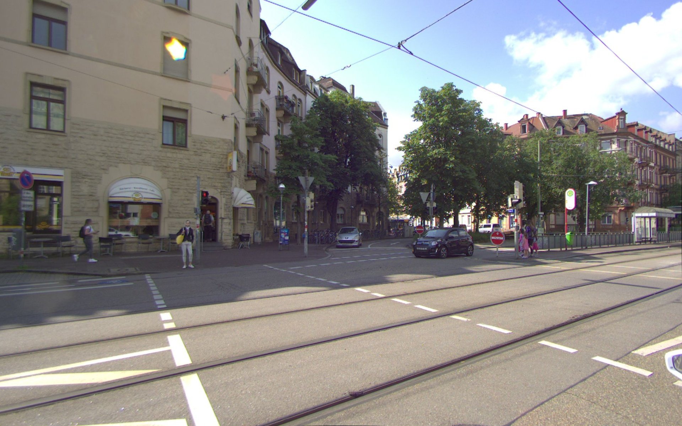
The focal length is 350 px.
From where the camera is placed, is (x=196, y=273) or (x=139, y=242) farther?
(x=139, y=242)

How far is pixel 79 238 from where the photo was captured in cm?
1316

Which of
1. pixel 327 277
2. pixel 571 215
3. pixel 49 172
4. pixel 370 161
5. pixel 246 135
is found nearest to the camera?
pixel 327 277

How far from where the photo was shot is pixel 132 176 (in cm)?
1641

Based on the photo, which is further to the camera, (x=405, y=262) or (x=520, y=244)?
(x=520, y=244)

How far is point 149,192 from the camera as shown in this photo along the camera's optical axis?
644 inches

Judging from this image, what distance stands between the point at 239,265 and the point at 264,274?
2.90 meters

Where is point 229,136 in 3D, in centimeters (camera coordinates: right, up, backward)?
(-645, 434, -1986)

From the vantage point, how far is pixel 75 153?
1550 centimetres

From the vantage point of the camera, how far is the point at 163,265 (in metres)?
13.0

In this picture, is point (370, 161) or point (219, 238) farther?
point (370, 161)

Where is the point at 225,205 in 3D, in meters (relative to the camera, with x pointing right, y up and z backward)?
(-6.53, 0.55, -19.34)

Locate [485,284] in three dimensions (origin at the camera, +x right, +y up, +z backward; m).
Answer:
(3.45, -1.62, -8.55)

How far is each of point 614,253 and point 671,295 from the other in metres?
12.9

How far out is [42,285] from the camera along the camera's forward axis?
8.99 m

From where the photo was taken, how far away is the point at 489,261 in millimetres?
13987

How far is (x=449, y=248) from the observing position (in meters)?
16.9

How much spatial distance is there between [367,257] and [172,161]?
431 inches

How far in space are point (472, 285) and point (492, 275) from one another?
6.65ft

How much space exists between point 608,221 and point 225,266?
6379 cm

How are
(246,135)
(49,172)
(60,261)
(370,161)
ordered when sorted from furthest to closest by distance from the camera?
(370,161) → (246,135) → (49,172) → (60,261)

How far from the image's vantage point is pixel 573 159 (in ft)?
138

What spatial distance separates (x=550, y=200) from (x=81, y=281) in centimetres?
4542
